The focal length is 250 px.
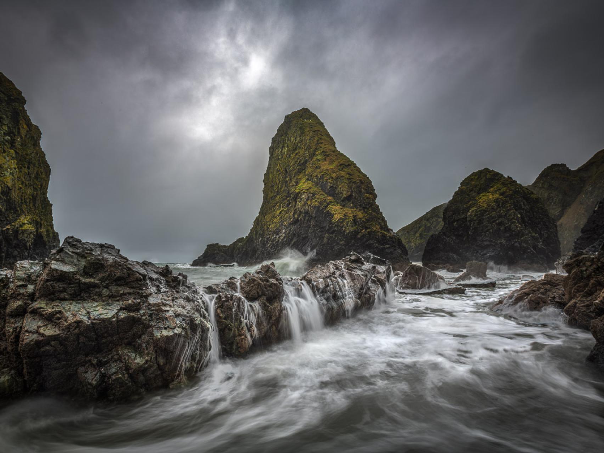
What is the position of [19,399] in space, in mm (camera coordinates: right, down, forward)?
(-3104, 1883, 2569)

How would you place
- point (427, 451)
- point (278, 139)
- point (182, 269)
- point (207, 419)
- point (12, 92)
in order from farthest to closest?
point (278, 139)
point (182, 269)
point (12, 92)
point (207, 419)
point (427, 451)

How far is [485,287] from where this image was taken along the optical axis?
45.4 feet

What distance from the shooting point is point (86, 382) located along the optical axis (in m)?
2.67

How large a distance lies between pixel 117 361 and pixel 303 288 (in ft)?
14.2

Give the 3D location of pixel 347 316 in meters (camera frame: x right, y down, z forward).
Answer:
(1.26, 2.53, 7.17)

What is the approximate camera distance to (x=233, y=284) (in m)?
5.35

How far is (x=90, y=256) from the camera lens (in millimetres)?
3476

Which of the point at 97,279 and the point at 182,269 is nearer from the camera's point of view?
the point at 97,279

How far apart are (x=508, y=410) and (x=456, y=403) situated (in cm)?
52

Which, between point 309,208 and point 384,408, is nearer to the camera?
point 384,408

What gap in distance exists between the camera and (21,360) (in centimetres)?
262

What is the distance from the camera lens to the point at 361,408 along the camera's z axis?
301 centimetres

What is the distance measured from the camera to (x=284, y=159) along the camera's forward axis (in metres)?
52.4

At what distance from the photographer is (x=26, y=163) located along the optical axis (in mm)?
27287

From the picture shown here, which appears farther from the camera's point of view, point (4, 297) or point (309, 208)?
point (309, 208)

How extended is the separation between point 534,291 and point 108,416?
995 cm

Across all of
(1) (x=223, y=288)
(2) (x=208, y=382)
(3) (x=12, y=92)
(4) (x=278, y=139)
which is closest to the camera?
(2) (x=208, y=382)

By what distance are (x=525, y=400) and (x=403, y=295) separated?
8.50 metres

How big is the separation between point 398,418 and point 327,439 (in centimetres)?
90

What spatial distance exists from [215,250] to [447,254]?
154ft

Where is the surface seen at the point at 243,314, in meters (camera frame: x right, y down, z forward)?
(-1.12, 1.65, 4.65)

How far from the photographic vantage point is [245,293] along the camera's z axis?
201 inches
